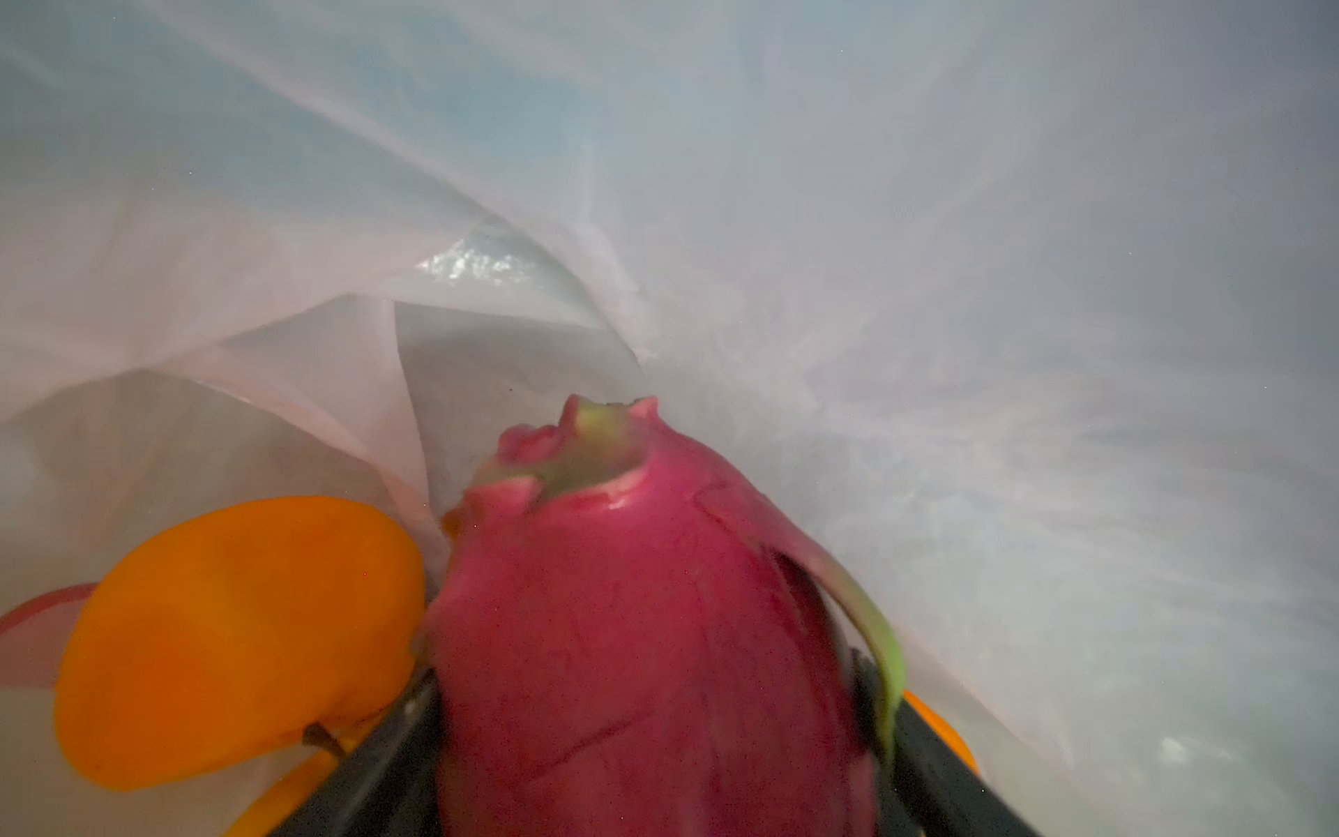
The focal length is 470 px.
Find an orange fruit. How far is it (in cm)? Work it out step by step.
Location: (232, 637)
Edge pixels: (197, 518), (271, 750)
Apparent span = sqrt((271 - 197)^2 + (750 - 518)^2) = 244 px
Physical span: about 5.7 cm
Depth = focal length * physical span / apparent span = 470 * 5.7 / 244 = 11.0 cm
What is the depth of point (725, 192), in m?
0.223
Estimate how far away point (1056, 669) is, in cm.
20.1
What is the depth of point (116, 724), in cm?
10.2
